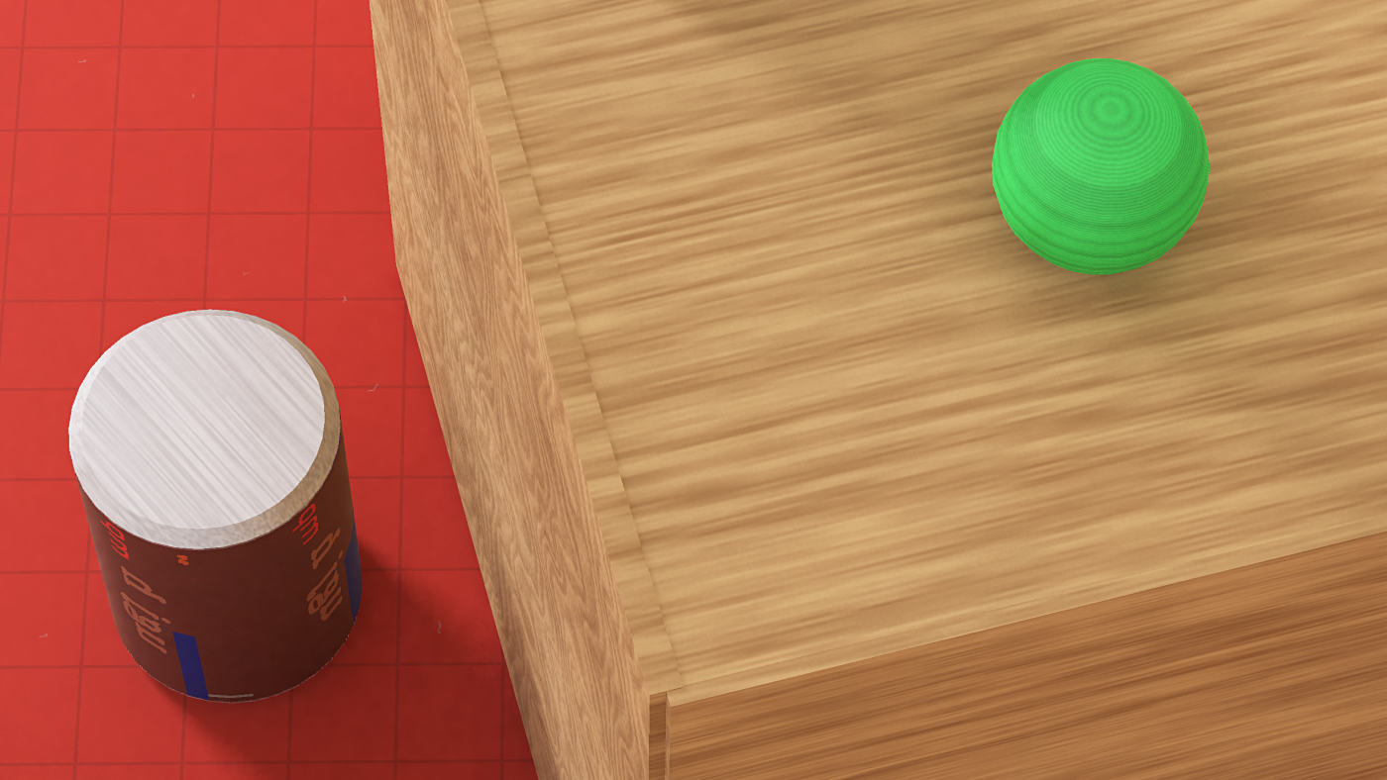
dist the can at pixel (219, 504) to the ball at pixel (1101, 166) (centimetres) ... 33.3
depth of the ball at pixel (1101, 166) (centimetres) ... 86.2
depth offset the can at pixel (219, 504) relative to the spot at pixel (933, 14) (centimetres) ... 17.4
the spot at pixel (159, 599)/the spot at pixel (1268, 45) closer to camera ... spot at pixel (1268, 45)
range to the spot at pixel (265, 566) (centimetres) ... 112.2
